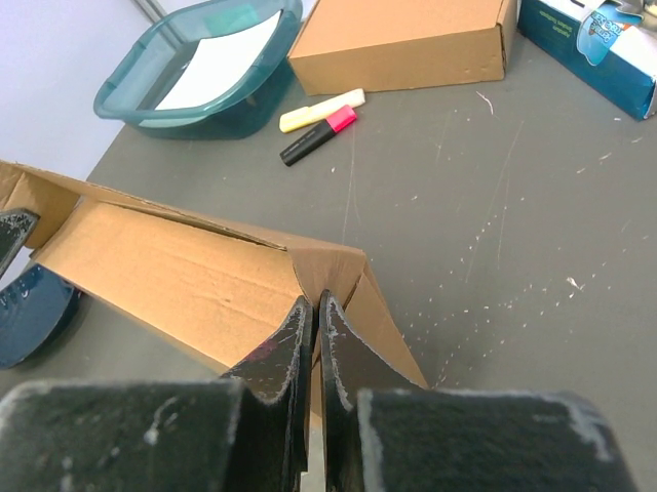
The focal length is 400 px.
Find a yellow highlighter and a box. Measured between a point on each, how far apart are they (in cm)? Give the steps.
Yellow highlighter: pixel (309, 115), depth ≈ 51.7 cm
Box: pixel (384, 45), depth ≈ 44.4 cm
Difference across the image ≈ 10.2 cm
Depth difference = 51.7 − 44.4 = 7.3 cm
Straight-line distance = √(difference across the image² + depth difference²) = √(10.2² + 7.3²) = 12.5 cm
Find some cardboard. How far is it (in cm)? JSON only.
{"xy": [216, 284], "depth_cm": 20.5}
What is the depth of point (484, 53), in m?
0.410
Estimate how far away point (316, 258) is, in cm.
14.7
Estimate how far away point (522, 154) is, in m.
0.374
